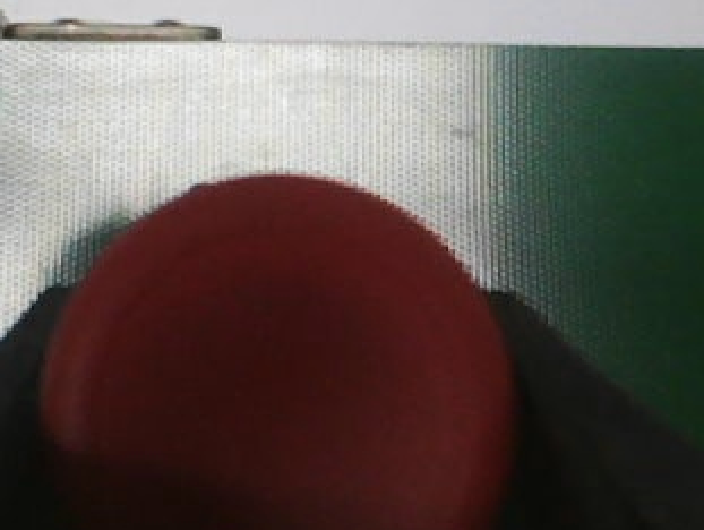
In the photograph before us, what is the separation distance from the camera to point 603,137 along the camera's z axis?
169 millimetres

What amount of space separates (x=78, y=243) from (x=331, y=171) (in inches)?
1.52

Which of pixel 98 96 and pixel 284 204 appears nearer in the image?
pixel 284 204

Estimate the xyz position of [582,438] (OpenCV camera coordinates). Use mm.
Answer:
(18, 13, 93)

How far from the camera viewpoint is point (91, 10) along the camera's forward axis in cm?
23.0

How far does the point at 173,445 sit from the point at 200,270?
0.015 metres

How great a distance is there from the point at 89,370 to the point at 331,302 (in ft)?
0.071

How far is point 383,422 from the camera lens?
9.7 cm

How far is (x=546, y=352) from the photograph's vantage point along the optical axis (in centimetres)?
10.9

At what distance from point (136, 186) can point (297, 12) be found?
88 mm

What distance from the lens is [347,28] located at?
0.236 m

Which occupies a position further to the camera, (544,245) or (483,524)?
(544,245)

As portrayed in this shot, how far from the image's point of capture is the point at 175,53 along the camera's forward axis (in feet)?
0.533

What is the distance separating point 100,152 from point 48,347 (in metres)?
0.064

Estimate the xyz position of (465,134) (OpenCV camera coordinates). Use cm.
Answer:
(1.7, -1.9, 16.7)

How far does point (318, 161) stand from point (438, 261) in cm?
6.2

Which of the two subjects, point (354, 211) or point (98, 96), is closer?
point (354, 211)

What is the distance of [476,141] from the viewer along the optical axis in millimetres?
167

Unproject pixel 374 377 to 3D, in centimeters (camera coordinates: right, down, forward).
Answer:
(0.2, 0.9, 9.7)

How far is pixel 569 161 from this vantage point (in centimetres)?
16.8

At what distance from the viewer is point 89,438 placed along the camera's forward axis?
96mm
